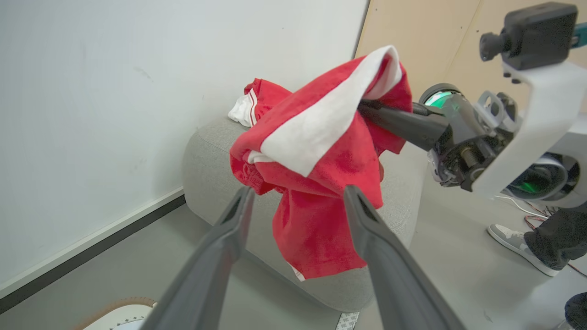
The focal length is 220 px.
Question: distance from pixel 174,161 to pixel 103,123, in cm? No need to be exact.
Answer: 22

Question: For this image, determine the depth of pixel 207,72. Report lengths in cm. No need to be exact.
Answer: 64

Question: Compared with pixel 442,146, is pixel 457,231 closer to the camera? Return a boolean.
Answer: False

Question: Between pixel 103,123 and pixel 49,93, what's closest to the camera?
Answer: pixel 49,93

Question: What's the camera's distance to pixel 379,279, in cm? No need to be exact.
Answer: 7

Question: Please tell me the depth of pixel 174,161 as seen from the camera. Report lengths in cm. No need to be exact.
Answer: 67

